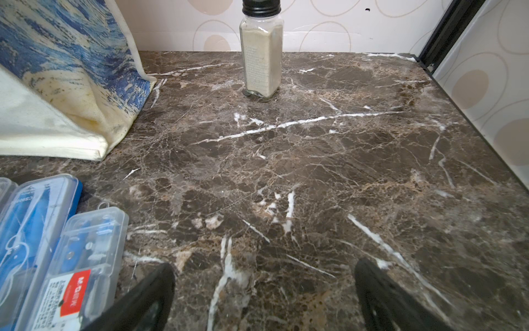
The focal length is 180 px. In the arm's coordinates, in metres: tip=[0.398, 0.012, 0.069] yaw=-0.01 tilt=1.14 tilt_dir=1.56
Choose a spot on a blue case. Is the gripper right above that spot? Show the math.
Blue case: at (45, 200)
Going straight down, the gripper lands at: (264, 286)
Offset right in the picture ≈ -0.198 m
Offset up in the picture ≈ 0.058 m
Picture right, in the arm's axes = (cos(yaw), sin(yaw)) = (cos(-0.01), sin(-0.01)) = (1.000, -0.010)
Picture up, in the arm's axes = (-sin(yaw), cos(yaw)) = (0.010, 1.000)
Move = offset right × picture right + offset up × picture up = -0.198 × (1.000, -0.010) + 0.058 × (0.010, 1.000) = (-0.197, 0.060) m
Goal = tip + move = (0.398, 0.012) + (-0.197, 0.060) = (0.201, 0.072) m
Distance to move = √((-0.197)² + 0.060²) = 0.206 m
Lined up (within 0.02 m)? 0.206 ≥ 0.02, so no
